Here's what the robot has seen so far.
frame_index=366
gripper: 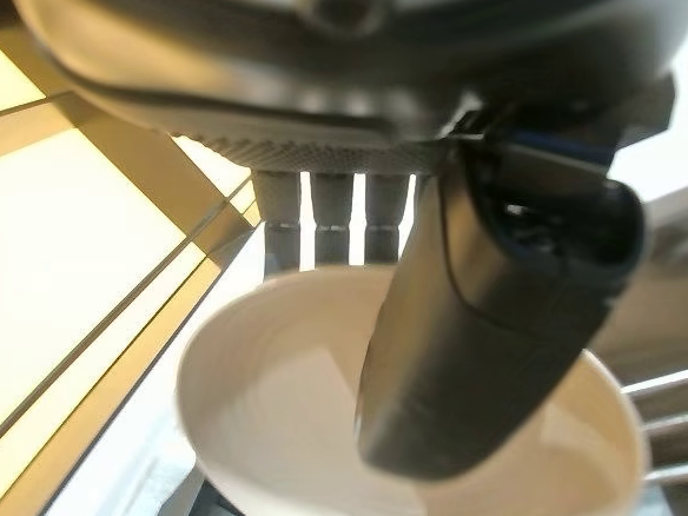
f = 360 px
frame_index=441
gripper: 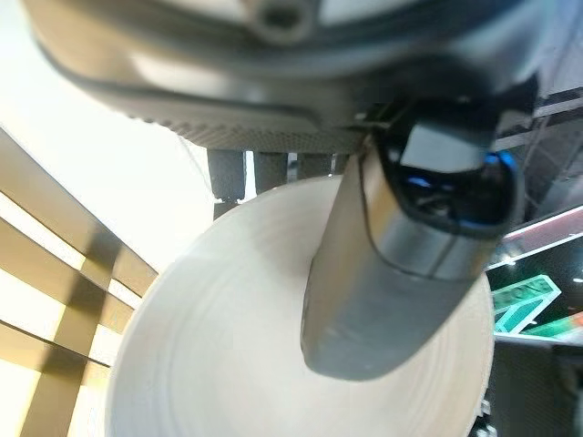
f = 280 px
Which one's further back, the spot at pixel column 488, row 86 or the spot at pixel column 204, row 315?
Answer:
The spot at pixel column 204, row 315
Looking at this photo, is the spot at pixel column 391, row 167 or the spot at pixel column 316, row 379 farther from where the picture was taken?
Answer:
The spot at pixel column 316, row 379
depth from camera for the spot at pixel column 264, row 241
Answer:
9.7 cm
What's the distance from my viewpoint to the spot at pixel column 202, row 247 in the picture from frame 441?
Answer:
9.7 cm
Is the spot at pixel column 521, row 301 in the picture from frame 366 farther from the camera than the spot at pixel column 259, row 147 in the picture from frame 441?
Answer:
No
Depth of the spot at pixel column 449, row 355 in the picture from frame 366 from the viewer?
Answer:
6.3 cm
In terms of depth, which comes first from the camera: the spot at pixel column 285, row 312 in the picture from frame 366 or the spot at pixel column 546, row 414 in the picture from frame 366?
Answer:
The spot at pixel column 546, row 414 in the picture from frame 366
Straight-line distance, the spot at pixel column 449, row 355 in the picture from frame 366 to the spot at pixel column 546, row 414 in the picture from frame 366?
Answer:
9.4 cm
